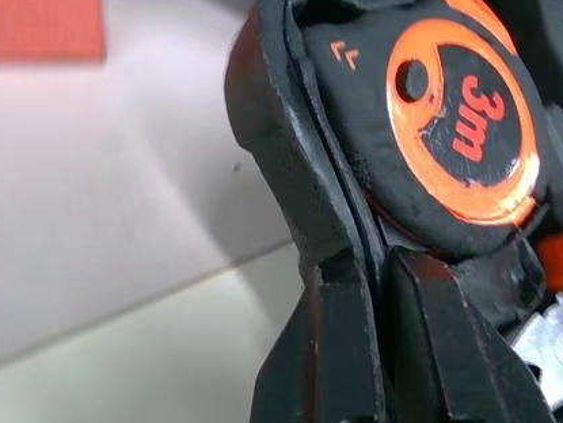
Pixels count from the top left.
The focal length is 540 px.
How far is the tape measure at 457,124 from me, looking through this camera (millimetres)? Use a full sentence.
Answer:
Along the camera's viewing axis, the tape measure at 457,124 is 107mm out.
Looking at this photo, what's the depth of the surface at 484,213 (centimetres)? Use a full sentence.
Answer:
From the lens, the surface at 484,213 is about 10.6cm away.
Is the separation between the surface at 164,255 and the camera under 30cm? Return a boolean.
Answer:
True
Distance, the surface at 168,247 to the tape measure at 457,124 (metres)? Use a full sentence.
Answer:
In the real scene, the surface at 168,247 and the tape measure at 457,124 are separated by 0.096m, point to point.
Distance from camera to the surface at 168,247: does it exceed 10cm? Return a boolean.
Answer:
True
